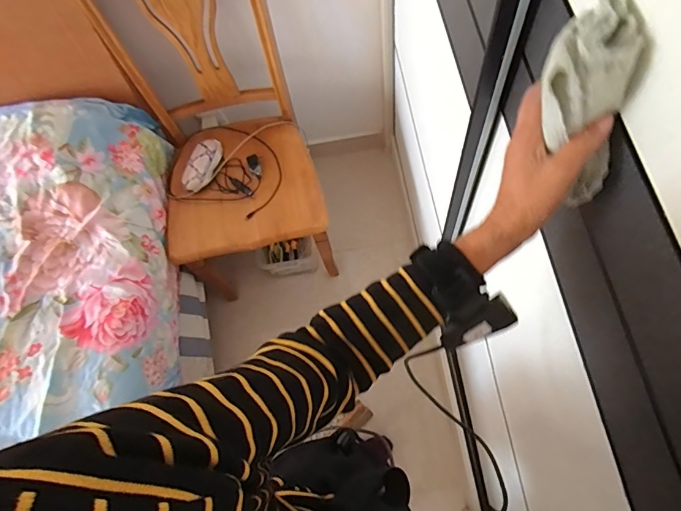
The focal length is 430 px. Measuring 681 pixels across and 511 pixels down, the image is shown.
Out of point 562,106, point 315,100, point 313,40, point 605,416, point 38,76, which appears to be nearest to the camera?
point 562,106

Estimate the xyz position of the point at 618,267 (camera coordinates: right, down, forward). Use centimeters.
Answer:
(24.5, 1.1, 36.4)

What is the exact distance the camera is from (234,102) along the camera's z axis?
4.248ft

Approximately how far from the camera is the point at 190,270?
132.4 cm

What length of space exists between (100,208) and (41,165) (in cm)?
16.7

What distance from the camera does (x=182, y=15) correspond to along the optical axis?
3.499ft

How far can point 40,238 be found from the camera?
1.11 metres

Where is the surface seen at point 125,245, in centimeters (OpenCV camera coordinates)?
(-51.9, -2.5, 109.7)

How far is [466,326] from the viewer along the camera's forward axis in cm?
39.1

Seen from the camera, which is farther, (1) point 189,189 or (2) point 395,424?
(2) point 395,424

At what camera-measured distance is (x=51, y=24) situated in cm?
107.8

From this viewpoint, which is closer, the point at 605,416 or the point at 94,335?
the point at 605,416

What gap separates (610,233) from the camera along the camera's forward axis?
0.37 metres

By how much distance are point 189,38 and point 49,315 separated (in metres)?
0.73

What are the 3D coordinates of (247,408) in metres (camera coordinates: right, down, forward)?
(-0.056, 0.093, 0.267)

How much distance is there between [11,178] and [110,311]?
16.13 inches

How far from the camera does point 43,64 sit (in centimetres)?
117.1

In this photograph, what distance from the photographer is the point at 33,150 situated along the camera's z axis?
1110 millimetres

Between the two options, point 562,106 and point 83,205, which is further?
point 83,205

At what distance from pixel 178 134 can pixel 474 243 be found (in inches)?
45.76

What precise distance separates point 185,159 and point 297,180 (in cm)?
34.2

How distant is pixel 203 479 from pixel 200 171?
1.14 meters

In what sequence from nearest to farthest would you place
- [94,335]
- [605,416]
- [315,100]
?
1. [605,416]
2. [94,335]
3. [315,100]
